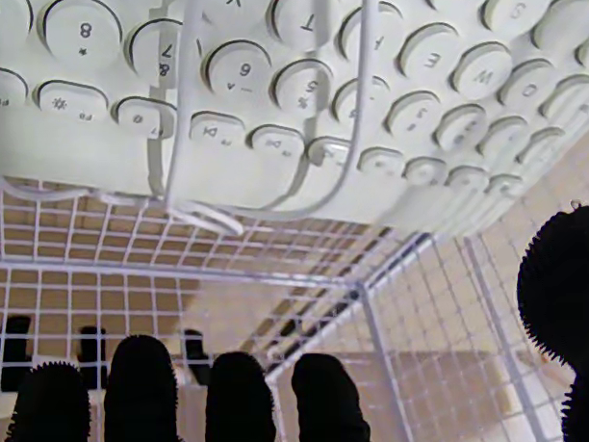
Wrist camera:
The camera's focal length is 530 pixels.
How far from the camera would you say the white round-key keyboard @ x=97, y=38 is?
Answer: 12.6 centimetres
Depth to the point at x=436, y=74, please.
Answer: 15.0 centimetres
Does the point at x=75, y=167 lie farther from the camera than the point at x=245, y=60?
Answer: Yes
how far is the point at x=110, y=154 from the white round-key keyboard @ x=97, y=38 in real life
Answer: 3.8 centimetres
